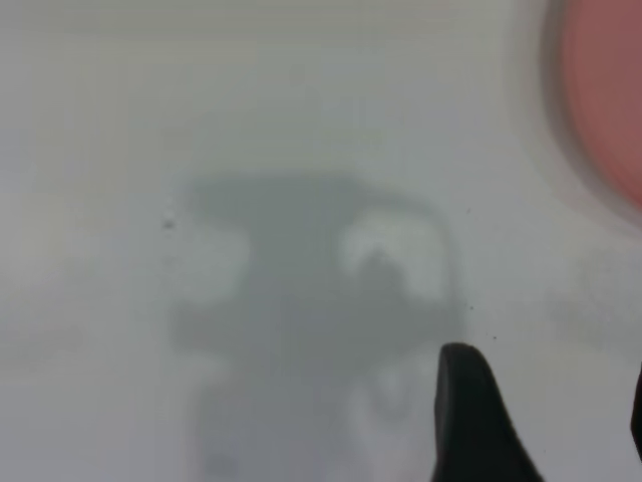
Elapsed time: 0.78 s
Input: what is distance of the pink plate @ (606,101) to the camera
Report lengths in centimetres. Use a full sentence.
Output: In this image, the depth of the pink plate @ (606,101) is roughly 34 cm.
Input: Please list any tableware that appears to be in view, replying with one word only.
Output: Plate
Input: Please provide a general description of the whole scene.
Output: The photo shows a pale grey surface with a darker, blurred shadow or reflection across it. Part of a round, pinkish-red object that resembles a plate is visible at the upper right. Dark gripper fingers extend into view at the lower right.
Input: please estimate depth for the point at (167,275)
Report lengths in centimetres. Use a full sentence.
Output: From the look of it, the point at (167,275) is 34 cm from the camera.
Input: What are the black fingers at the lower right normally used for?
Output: Grasping and holding objects
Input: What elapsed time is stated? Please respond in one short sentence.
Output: The stated elapsed time is 0.78 s.
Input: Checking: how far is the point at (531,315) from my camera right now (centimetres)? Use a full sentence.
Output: Measured from the camera, the point at (531,315) is 34 cm away.
